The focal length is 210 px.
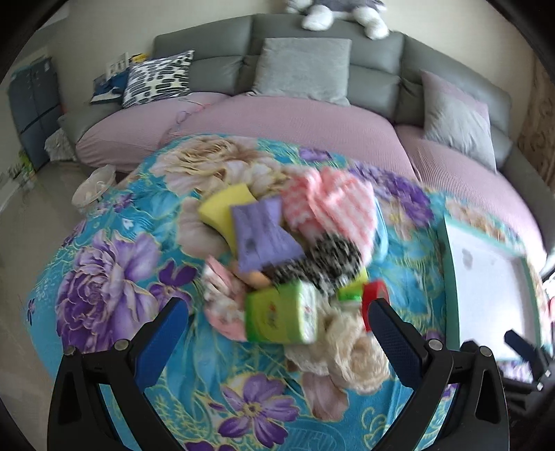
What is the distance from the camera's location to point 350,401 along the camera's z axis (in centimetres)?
15.1

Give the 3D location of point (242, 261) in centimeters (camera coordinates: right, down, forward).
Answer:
(-3.1, 2.1, 19.4)

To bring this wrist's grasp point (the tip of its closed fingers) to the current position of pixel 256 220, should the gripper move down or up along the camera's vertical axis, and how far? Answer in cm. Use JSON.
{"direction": "up", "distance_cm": 5.4}

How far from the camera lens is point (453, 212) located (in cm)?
32.7

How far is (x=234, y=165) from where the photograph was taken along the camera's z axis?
365mm

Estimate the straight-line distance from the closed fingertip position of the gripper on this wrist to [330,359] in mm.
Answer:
70

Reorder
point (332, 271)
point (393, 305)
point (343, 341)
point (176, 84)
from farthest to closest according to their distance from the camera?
point (176, 84) → point (393, 305) → point (332, 271) → point (343, 341)

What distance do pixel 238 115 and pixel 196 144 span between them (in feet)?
0.74

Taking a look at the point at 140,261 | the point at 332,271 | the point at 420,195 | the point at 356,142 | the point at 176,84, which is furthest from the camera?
the point at 176,84

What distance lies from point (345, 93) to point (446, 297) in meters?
0.81

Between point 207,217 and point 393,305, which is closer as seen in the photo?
point 393,305

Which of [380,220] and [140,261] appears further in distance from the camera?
[140,261]

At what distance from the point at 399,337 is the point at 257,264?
14.2 centimetres

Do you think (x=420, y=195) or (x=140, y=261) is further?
(x=420, y=195)

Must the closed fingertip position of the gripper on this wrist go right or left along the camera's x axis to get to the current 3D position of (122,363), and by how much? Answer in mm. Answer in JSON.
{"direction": "left", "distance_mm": 54}

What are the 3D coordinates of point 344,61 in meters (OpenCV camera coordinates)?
(0.286, -0.744, 0.631)

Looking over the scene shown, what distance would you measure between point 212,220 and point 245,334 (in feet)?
0.47

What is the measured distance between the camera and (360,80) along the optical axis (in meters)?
0.69

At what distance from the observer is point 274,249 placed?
19.7cm

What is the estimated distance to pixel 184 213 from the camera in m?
0.29

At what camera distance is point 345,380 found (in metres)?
0.13

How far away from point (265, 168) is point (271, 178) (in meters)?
0.03

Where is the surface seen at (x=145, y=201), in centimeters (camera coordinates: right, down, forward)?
(-21.4, -6.1, 29.7)

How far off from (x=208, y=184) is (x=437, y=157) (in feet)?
2.20

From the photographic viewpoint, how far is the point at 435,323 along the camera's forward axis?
0.20 m

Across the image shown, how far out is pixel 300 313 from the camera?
149 mm

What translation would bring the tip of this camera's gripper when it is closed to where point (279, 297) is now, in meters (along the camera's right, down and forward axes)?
(0.002, 0.012, 0.035)
